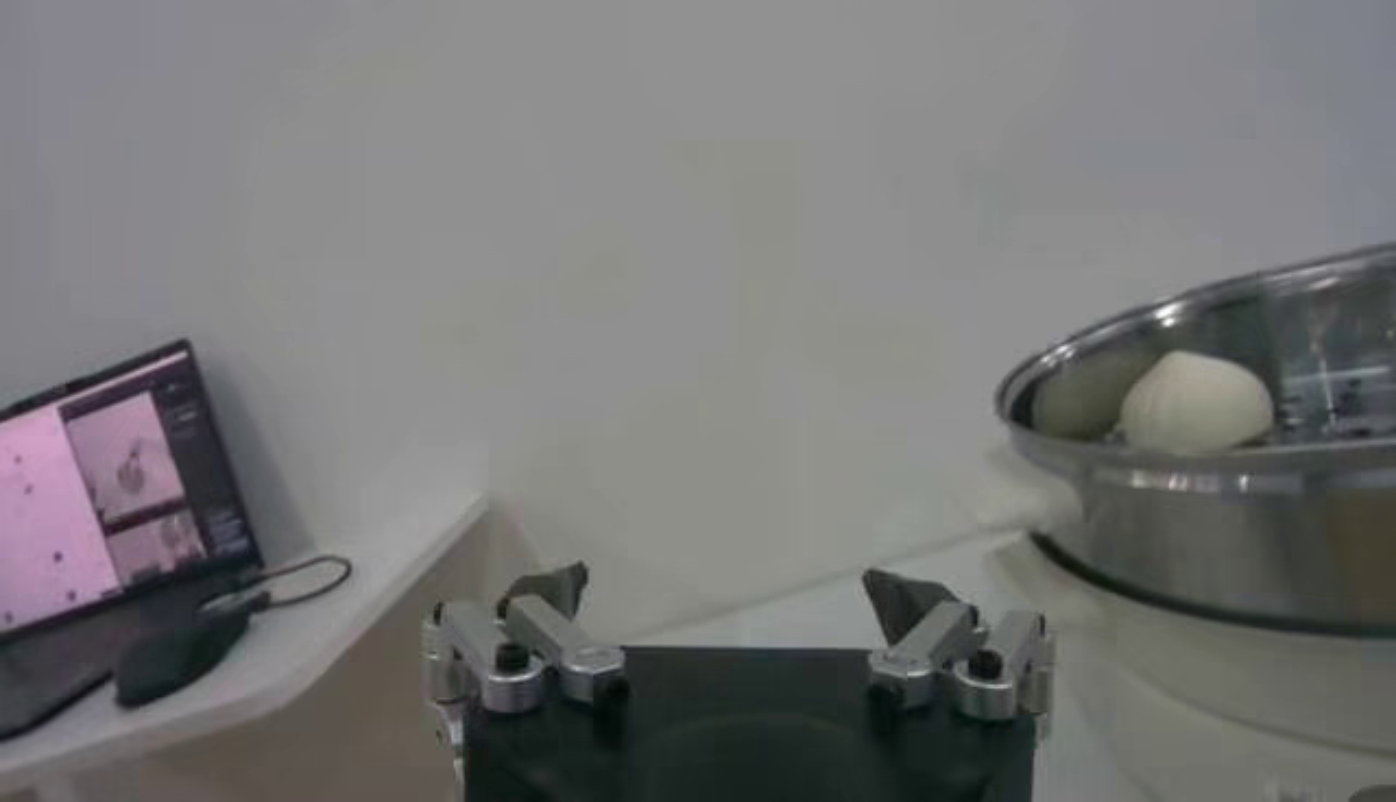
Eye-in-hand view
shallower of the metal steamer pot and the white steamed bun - The metal steamer pot
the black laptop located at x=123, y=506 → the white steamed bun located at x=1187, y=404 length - 98.8 cm
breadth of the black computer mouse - 3.7 cm
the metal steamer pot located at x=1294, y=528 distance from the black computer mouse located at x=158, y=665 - 64.3 cm
